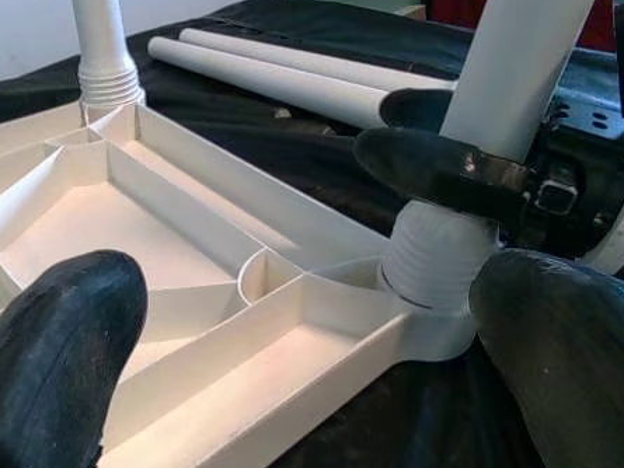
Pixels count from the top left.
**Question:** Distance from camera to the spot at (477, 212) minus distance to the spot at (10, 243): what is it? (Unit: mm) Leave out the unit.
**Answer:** -91

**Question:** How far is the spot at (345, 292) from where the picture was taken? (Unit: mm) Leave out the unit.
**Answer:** 249

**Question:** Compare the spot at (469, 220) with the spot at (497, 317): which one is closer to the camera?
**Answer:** spot at (497, 317)

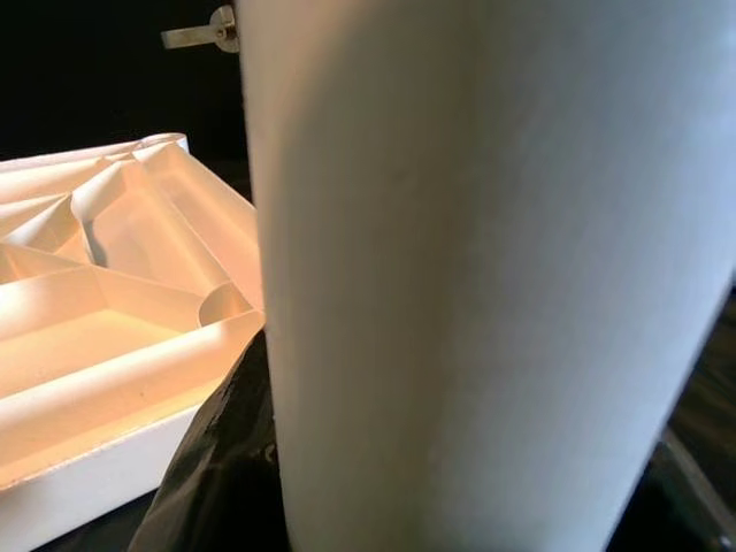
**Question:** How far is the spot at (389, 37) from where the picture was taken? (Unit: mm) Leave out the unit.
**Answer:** 42

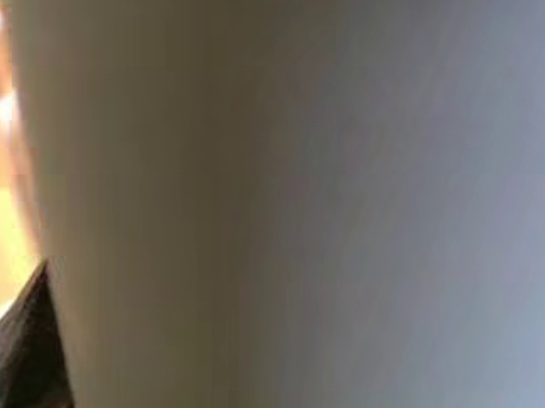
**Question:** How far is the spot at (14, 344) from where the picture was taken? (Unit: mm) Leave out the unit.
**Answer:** 64

